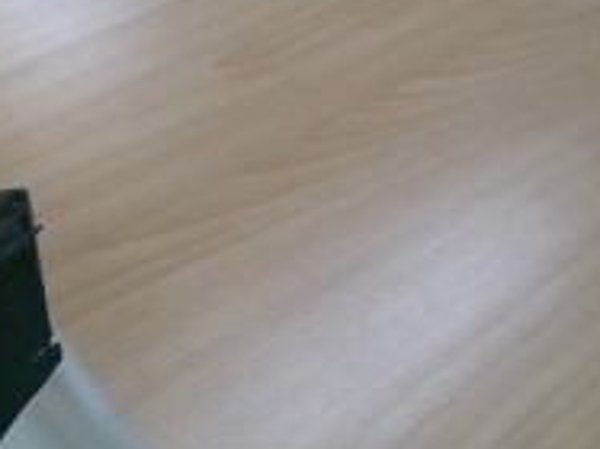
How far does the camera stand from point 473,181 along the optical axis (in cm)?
27.5

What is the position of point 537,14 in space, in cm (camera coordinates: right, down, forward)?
(11.5, -10.2, 33.2)

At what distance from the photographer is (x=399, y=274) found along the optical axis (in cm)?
25.1

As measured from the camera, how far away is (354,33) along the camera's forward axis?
12.59 inches

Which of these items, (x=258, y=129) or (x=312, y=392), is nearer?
(x=312, y=392)

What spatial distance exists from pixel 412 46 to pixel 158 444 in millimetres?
203

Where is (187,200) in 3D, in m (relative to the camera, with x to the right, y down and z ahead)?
(-0.042, -0.009, 0.265)

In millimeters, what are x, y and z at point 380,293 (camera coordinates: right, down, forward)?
(29, 25, 247)

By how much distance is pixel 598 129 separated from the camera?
0.293 m

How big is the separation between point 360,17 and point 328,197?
106 mm

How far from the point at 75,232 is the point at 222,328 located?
0.066 meters

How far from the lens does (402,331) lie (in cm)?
23.9

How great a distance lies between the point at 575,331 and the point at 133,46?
217mm

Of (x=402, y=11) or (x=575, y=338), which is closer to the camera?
(x=575, y=338)

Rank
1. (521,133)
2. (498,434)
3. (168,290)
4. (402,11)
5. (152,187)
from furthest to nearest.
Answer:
(402,11)
(521,133)
(152,187)
(168,290)
(498,434)

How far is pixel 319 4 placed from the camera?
0.330 metres

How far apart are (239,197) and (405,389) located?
9.5 centimetres

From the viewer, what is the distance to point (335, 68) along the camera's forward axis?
306 millimetres

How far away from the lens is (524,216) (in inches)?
10.52

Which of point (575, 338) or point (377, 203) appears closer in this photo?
point (575, 338)

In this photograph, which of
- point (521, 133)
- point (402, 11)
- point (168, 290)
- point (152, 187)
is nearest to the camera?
point (168, 290)

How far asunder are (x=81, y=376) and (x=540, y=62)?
9.26 inches

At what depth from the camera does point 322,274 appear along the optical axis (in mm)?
250
